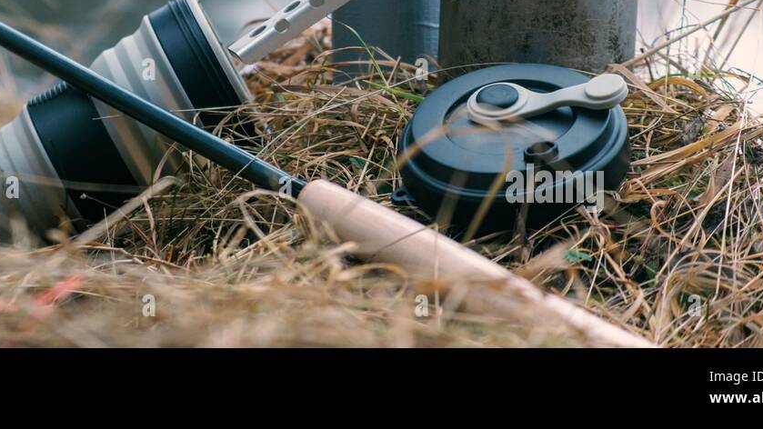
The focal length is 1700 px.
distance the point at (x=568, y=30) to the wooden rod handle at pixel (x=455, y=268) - 7.5 inches
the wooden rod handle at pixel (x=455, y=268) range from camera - 30.6 inches
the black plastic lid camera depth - 32.3 inches
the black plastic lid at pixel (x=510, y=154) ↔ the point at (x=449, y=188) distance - 1.4 inches
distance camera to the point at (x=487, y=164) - 32.7 inches
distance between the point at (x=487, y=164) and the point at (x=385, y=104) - 5.1 inches
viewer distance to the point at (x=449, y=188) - 32.7 inches
